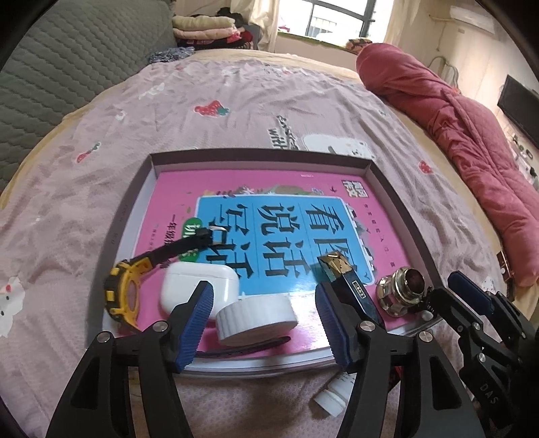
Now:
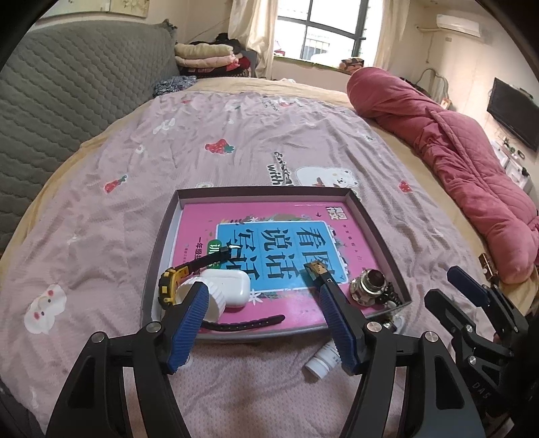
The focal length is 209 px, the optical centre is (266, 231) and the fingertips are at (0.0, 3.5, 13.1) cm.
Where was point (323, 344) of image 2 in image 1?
[339, 372]
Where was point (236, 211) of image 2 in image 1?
[225, 180]
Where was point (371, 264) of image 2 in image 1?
[401, 259]
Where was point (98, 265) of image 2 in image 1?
[54, 252]
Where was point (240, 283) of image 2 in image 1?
[223, 285]
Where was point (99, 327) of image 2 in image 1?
[50, 334]
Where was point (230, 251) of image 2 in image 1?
[211, 235]
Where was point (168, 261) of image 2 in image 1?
[131, 248]
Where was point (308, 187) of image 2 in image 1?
[319, 153]
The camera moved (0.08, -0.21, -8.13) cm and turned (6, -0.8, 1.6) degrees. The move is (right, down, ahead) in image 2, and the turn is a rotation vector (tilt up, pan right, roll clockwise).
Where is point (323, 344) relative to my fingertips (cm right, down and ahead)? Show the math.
Same point in image 1: (339, 372)
Lens distortion: too large to triangulate
Depth ≈ 20.3 cm
Right of the camera ≈ 6.4 cm
Down from the camera ≈ 12.7 cm
Offset = (right, down, depth) - fingertips = (6.4, 12.7, 20.3) - (0.0, 3.5, 13.1) = (6.4, 9.2, 7.2) cm
Is that point where the fingertips would close? no
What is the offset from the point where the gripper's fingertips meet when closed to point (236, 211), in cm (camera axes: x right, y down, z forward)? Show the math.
Same point in image 1: (225, 180)
Lens distortion: small
With the camera's turn undone = (225, 180) rotated by (-6, 0.8, -1.6) degrees = (228, 204)
Disparity in x = 228 - 236 = -8 px, too small to triangulate
Depth ≈ 32.5 cm
Right of the camera = (x - centre x) * depth / focal length = (236 - 266) * 32.5 / 209 = -4.7 cm
Down from the camera = (y - centre y) * depth / focal length = (211 - 231) * 32.5 / 209 = -3.1 cm
Offset = (right, down, depth) - fingertips = (-4.7, -3.1, 32.5) - (0.0, 3.5, 13.1) = (-4.7, -6.6, 19.4) cm
Is that point where the fingertips would close? no
